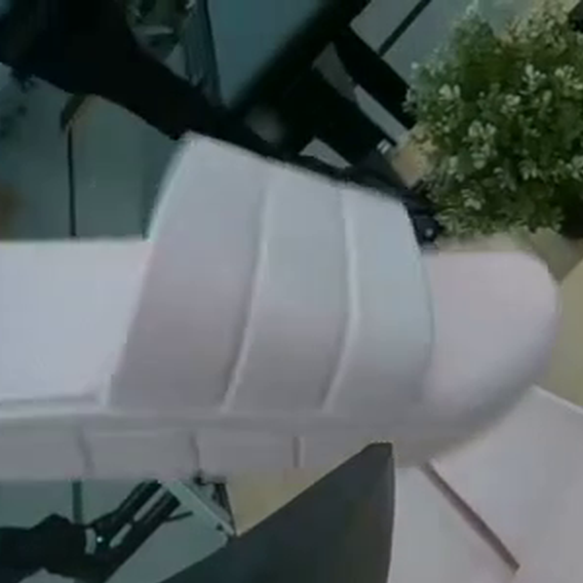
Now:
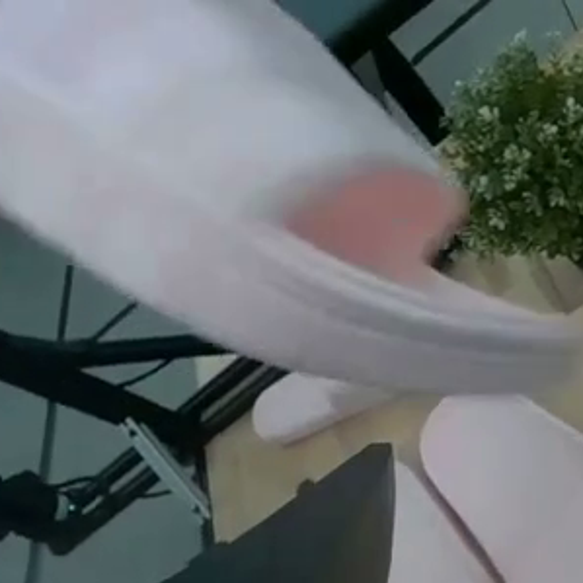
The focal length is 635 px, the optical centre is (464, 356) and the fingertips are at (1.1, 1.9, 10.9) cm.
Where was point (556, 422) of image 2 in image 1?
[558, 400]
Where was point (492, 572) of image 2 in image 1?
[505, 556]
